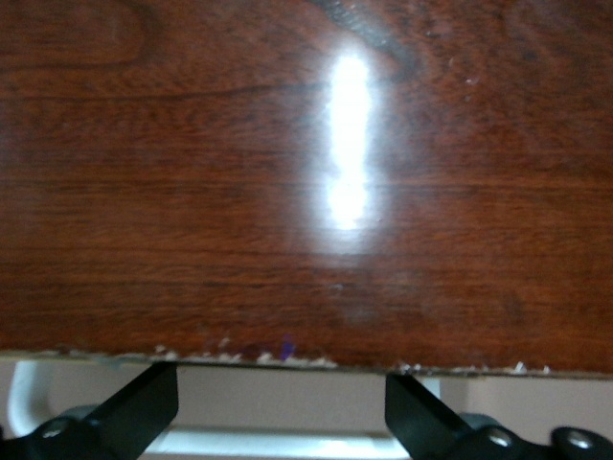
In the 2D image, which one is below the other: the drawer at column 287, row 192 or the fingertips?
the fingertips

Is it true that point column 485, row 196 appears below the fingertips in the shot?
no

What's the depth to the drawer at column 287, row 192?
11 cm

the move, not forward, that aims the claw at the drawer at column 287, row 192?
0 cm right and 8 cm up

